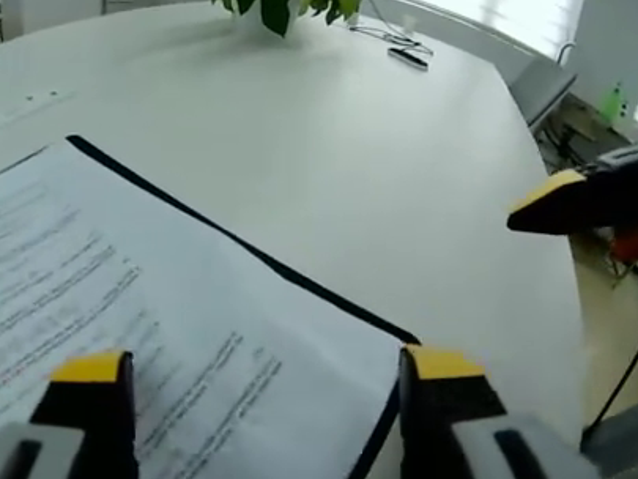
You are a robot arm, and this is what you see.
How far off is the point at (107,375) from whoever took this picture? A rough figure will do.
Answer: The depth is 0.08 m.
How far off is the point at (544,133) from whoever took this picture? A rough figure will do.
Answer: The depth is 1.75 m.
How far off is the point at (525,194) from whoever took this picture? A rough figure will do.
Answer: The depth is 0.34 m.
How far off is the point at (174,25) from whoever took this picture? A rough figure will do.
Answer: The depth is 0.60 m.
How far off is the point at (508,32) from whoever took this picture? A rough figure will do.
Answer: The depth is 1.55 m.
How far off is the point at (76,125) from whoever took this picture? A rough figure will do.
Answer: The depth is 0.24 m.
